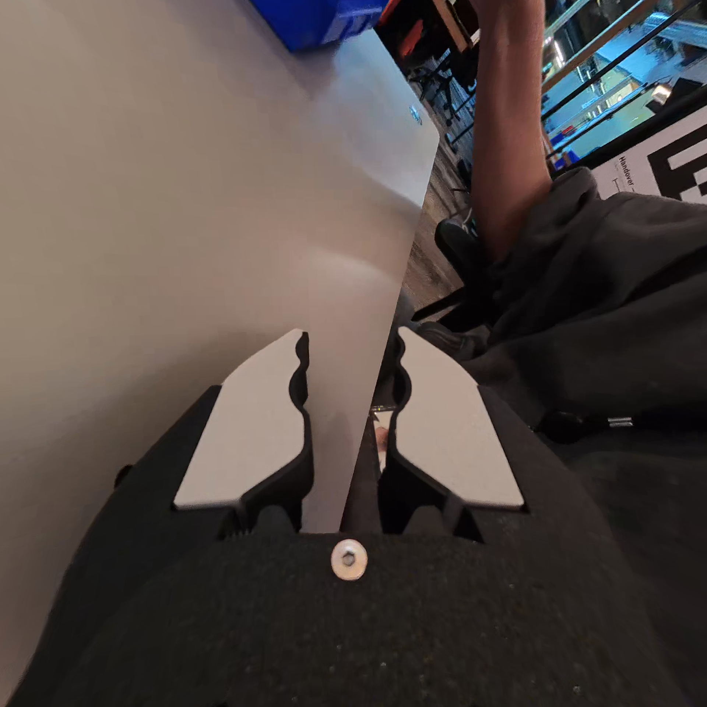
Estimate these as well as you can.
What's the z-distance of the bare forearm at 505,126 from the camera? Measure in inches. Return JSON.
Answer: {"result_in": 12.5}
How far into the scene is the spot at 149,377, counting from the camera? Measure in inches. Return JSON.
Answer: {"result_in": 4.9}
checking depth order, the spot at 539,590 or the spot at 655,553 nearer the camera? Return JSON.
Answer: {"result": "spot at 539,590"}
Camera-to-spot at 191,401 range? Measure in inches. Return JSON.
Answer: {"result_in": 5.2}
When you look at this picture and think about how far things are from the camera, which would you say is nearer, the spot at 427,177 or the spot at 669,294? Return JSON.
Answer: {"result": "spot at 669,294"}
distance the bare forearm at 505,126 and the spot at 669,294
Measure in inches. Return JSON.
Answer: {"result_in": 9.1}
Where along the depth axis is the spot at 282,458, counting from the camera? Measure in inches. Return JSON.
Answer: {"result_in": 2.7}
